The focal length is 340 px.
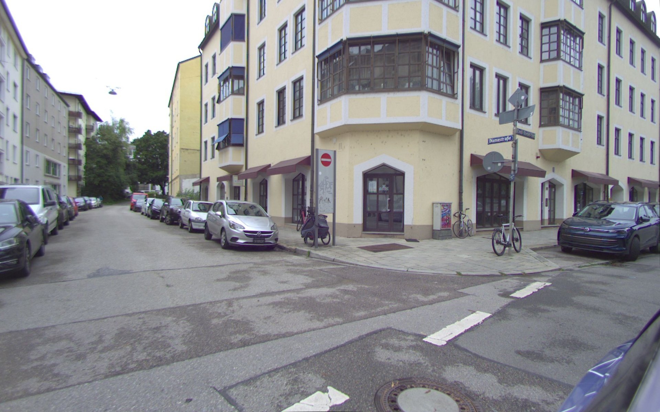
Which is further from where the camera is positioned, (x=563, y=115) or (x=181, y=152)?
(x=181, y=152)

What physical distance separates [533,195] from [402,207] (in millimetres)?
8381

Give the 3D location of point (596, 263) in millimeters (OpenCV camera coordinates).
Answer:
(7146, 1550, 8994)

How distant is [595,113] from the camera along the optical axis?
2110 centimetres

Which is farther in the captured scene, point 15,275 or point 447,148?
point 447,148

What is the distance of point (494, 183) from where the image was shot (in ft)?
51.7

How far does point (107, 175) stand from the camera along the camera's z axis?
217ft

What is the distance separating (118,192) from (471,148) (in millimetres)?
83621

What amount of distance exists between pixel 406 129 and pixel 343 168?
8.73 ft

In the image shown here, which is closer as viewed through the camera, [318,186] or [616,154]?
[318,186]

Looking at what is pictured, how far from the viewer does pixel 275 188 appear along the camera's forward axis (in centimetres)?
1796

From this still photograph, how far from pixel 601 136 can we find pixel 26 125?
4976 cm

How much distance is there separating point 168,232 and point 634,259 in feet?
52.9

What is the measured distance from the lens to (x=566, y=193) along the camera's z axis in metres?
18.9

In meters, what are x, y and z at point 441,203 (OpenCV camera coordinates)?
(4.21, 0.05, 12.42)

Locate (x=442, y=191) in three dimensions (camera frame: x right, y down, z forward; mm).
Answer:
(4442, -378, 12925)

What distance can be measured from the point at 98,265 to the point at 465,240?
435 inches

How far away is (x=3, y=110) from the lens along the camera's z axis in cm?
2682

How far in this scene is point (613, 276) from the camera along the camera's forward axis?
7.26 metres

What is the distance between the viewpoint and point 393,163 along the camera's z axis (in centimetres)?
1239

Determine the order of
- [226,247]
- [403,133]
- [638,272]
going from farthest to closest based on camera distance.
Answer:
[403,133] > [226,247] > [638,272]

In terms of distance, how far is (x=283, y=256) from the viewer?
9.40 m

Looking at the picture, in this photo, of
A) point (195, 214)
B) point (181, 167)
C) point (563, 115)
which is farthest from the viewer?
point (181, 167)
